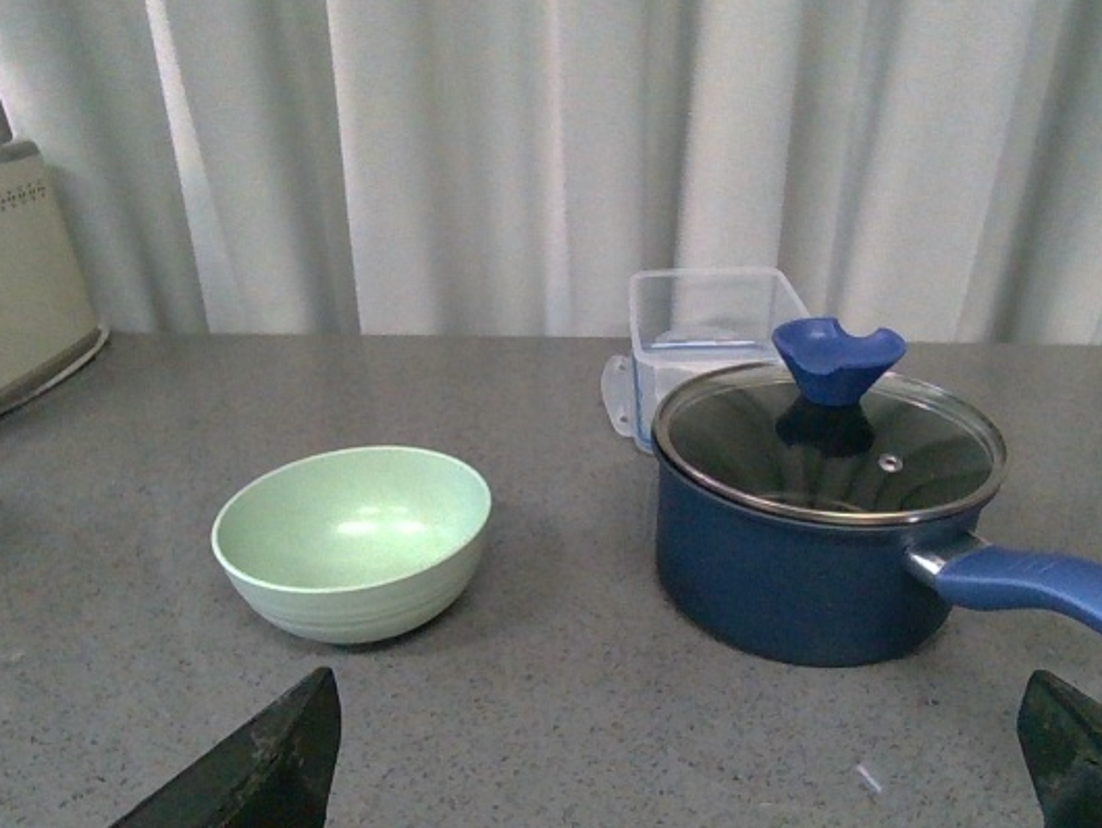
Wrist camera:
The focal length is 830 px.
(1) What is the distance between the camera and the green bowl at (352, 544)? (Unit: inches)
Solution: I'd estimate 18.2 inches.
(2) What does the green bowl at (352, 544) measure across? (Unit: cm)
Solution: My estimate is 12.6 centimetres.
